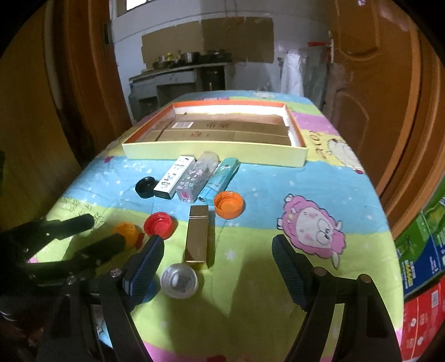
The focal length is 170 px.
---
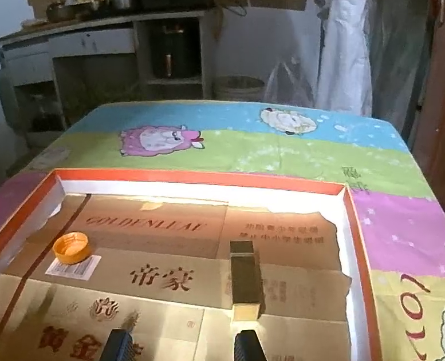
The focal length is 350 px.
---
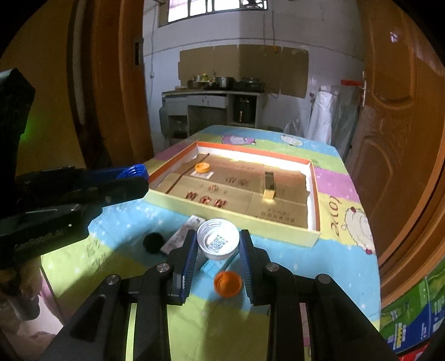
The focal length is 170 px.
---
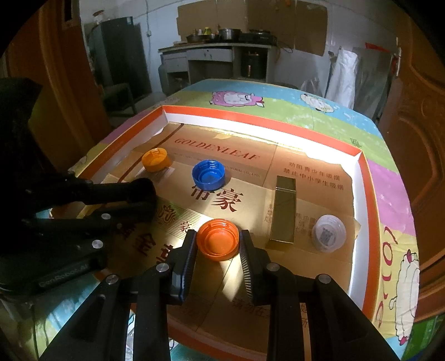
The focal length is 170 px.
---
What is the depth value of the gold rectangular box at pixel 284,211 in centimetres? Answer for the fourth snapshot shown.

Around 12.1 cm

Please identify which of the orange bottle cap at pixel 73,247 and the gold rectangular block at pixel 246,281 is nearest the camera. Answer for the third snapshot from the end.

The gold rectangular block

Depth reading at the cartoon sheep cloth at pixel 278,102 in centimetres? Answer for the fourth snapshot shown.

Around 30.8 cm

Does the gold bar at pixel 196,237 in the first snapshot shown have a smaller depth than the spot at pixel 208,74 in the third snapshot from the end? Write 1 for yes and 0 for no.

1

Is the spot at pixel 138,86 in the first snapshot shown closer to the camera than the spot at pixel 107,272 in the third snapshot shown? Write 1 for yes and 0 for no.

0

